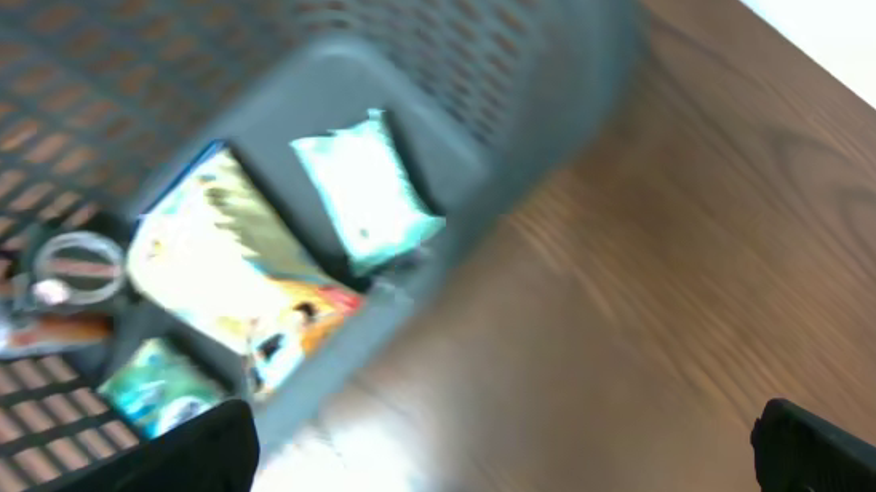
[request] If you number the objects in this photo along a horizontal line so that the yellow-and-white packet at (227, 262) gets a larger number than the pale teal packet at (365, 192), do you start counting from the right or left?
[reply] right
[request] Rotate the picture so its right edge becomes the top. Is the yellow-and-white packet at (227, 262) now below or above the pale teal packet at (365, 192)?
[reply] below
